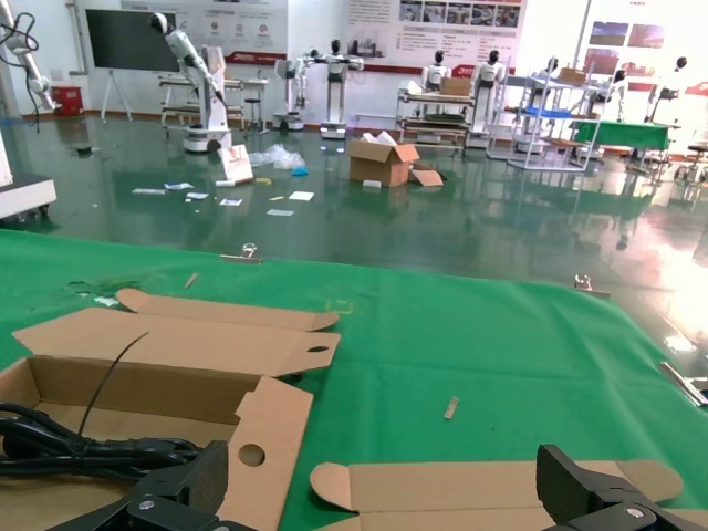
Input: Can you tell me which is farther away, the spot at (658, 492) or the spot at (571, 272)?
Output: The spot at (571, 272).
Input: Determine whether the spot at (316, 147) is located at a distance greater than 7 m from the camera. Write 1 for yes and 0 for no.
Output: 0
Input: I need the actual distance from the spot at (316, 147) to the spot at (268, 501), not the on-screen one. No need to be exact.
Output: Around 5.2 m.
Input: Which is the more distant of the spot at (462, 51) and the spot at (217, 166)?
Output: The spot at (462, 51).
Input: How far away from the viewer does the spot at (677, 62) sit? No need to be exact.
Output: Around 4.9 m.
